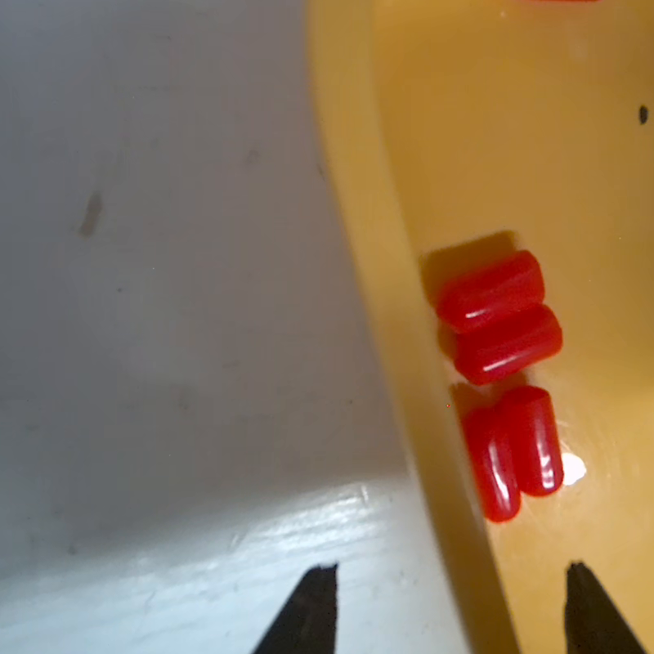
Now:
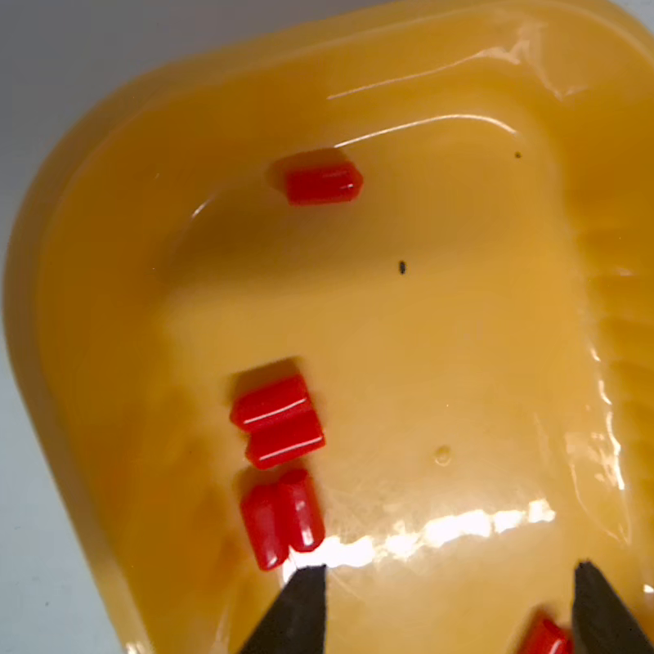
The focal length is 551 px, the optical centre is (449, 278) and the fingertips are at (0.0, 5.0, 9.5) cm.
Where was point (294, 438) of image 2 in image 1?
[520, 343]
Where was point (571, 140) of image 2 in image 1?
out of view
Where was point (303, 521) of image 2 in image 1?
[544, 460]
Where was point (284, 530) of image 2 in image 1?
[519, 471]
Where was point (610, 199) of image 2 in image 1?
out of view
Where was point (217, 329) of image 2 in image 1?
[419, 175]
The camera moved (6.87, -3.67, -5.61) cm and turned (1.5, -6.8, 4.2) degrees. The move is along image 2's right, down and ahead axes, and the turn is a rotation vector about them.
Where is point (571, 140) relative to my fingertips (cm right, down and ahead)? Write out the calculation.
Match in image 1: out of view, so can't triangulate
Estimated depth ≈ 18.2 cm
Right of the camera ≈ 4.0 cm
Down from the camera ≈ -4.3 cm
From the fingertips = (right, down, depth) − fingertips = (4.0, -4.3, 18.2) − (0.0, 5.0, 9.5) = (4.0, -9.3, 8.7) cm
Between the fingers? no
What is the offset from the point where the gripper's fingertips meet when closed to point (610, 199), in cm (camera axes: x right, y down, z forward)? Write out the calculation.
Match in image 1: out of view, so can't triangulate
Estimated depth ≈ 17.7 cm
Right of the camera = (x − centre x) × depth ÷ focal length = (610 − 449) × 17.7 ÷ 551 = 5.2 cm
Down from the camera = (y − centre y) × depth ÷ focal length = (199 − 278) × 17.7 ÷ 551 = -2.5 cm
From the fingertips = (right, down, depth) − fingertips = (5.2, -2.5, 17.7) − (0.0, 5.0, 9.5) = (5.2, -7.5, 8.2) cm
Between the fingers? no
